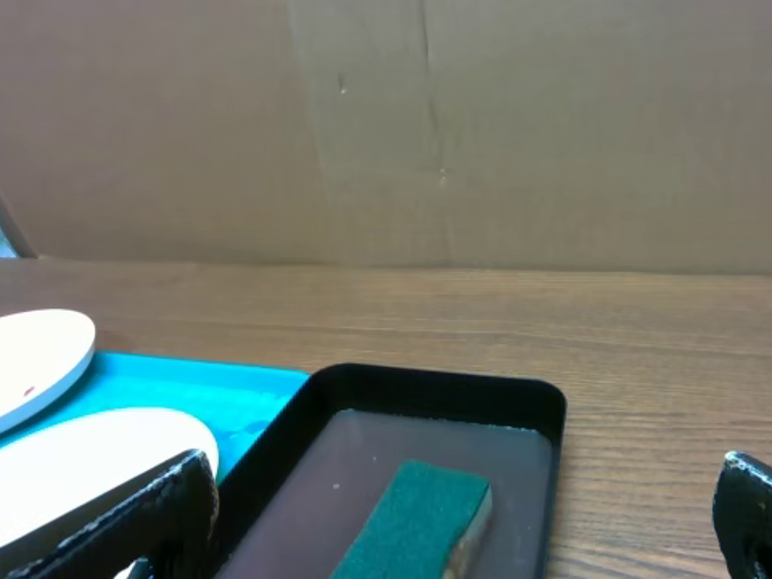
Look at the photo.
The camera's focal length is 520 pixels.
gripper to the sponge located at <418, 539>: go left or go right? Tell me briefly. Looks like left.
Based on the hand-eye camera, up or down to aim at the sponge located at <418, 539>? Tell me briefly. Move the hand down.
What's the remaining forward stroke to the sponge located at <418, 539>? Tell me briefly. 117 mm from the fingertips.
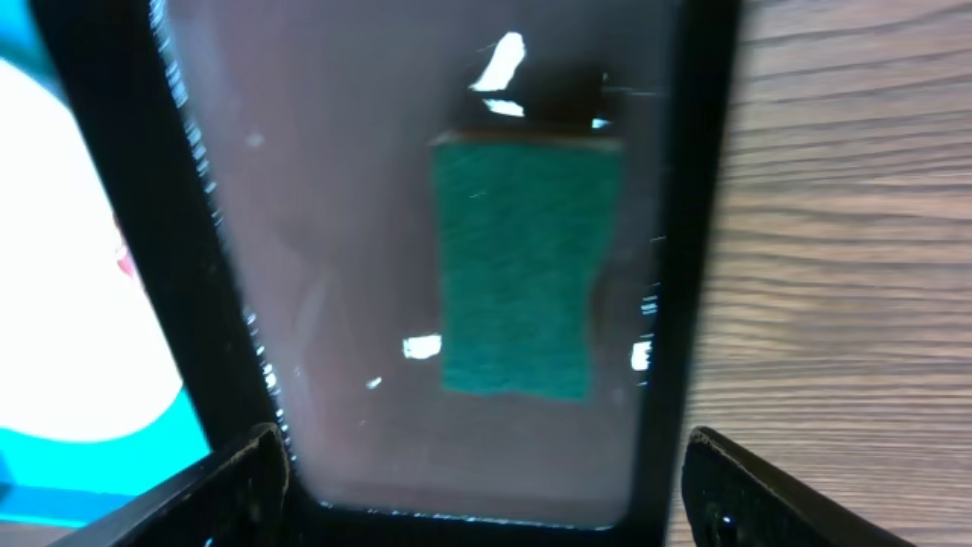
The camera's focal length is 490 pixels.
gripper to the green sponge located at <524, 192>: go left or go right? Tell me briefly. Looks like right.
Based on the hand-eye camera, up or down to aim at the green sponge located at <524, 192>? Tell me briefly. Move the hand up.
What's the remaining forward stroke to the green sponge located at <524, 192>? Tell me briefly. 102 mm from the fingertips.
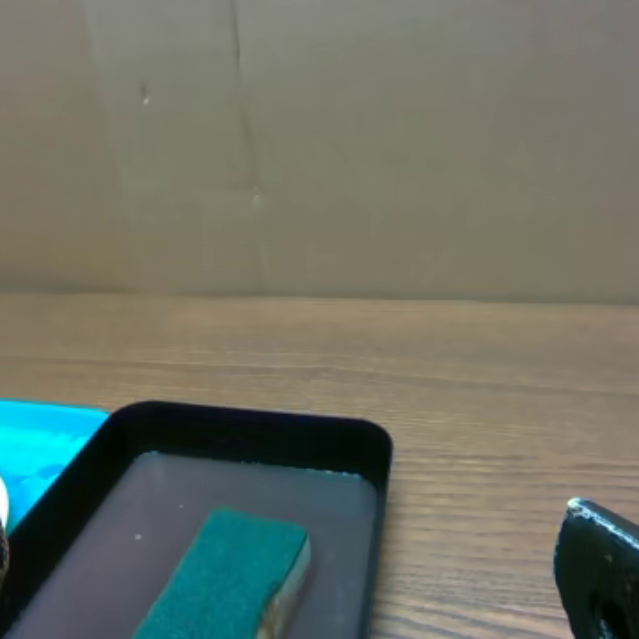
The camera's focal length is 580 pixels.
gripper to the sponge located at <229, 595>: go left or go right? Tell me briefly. Looks like left.
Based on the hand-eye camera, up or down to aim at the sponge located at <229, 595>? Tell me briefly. Move the hand down.
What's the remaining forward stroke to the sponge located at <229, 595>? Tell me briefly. 117 mm from the fingertips.
